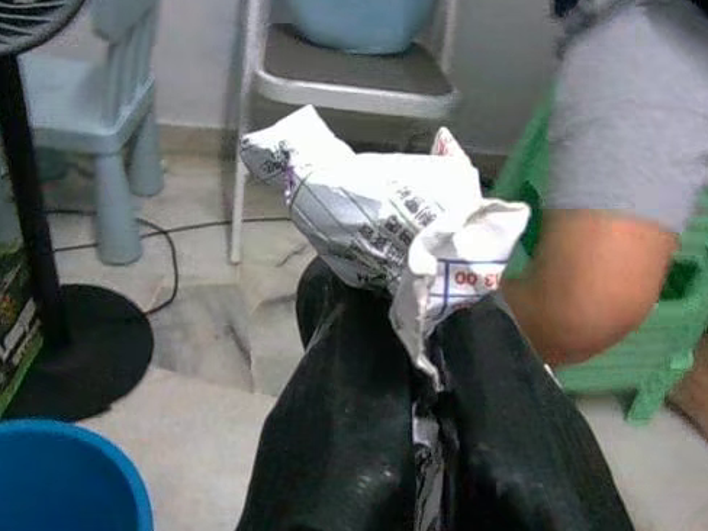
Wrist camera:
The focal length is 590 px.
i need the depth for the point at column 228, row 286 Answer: 114.1 cm
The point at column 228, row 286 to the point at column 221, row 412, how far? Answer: 28.5 cm
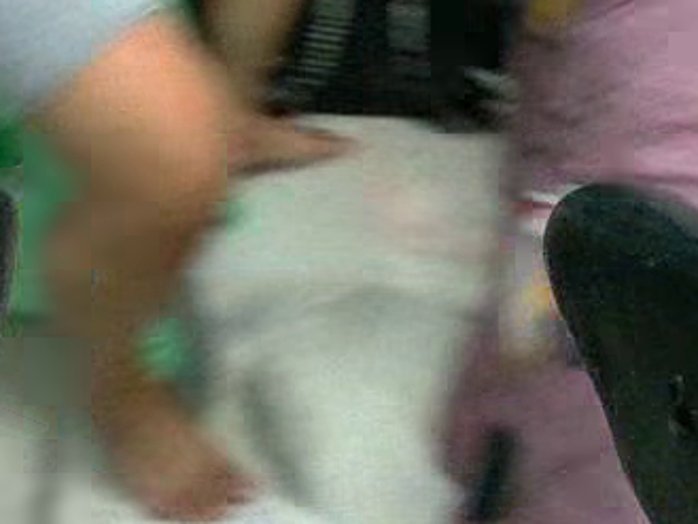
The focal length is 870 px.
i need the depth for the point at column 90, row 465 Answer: 94.2 cm
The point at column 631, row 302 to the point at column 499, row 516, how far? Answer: 52.0 cm
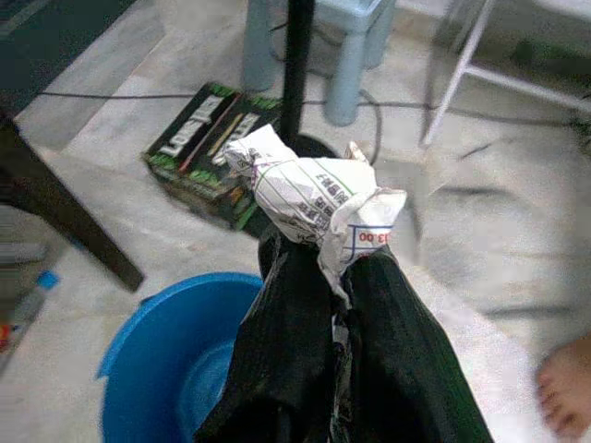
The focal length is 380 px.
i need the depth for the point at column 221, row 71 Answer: 96.9 cm
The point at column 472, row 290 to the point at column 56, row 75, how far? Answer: 109.5 cm
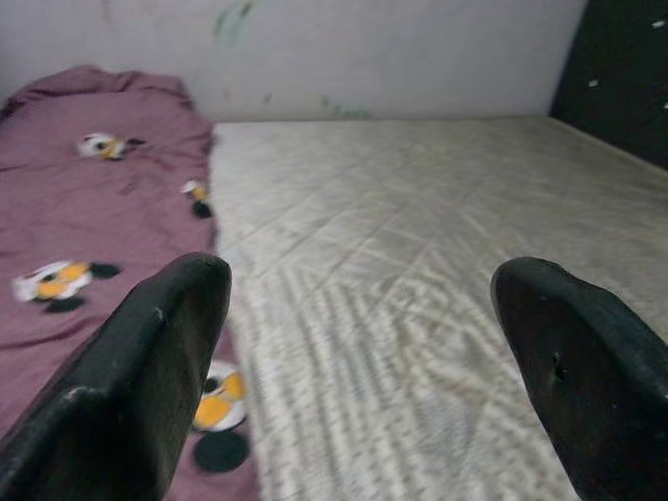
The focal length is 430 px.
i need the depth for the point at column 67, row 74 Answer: 102.6 cm
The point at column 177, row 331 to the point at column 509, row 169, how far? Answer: 115.4 cm
